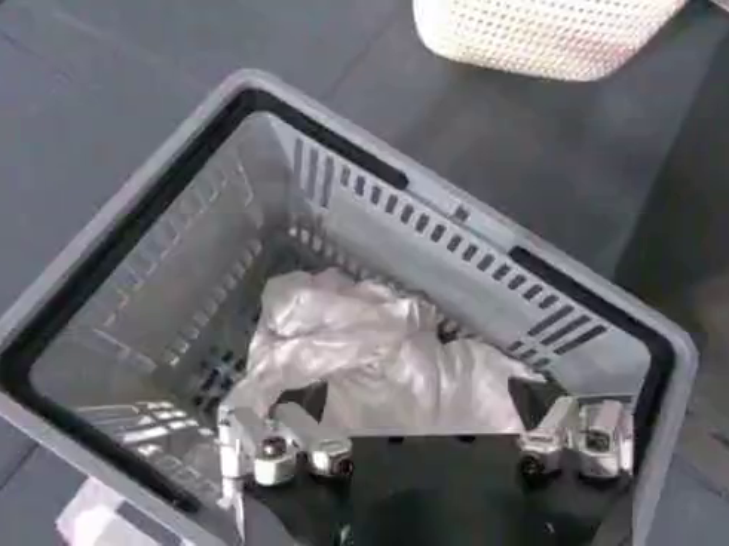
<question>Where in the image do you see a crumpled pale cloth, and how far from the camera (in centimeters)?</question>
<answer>(373, 356), 47.4 centimeters</answer>
